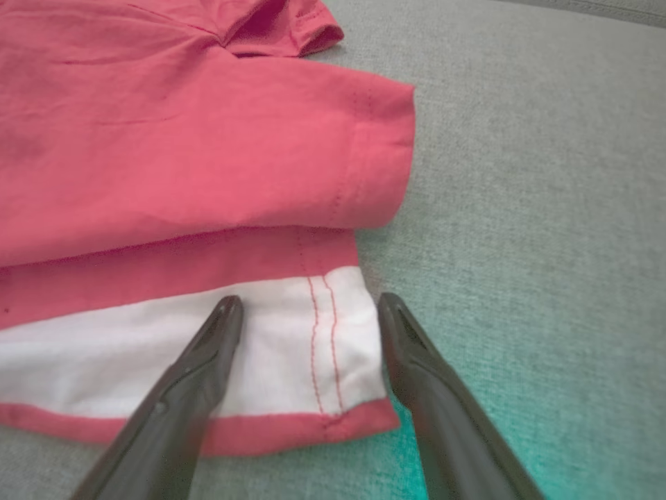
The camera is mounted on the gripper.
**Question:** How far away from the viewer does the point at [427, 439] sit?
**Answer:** 6.8 cm

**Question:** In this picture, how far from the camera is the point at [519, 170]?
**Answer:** 13.5 cm

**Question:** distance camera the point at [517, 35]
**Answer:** 20.6 cm

